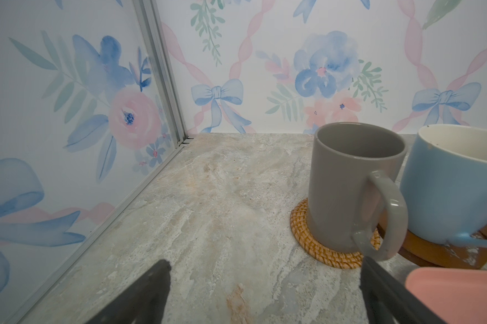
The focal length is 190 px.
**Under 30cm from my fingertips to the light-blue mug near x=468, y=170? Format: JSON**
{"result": true}

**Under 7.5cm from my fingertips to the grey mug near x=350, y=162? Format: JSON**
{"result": false}

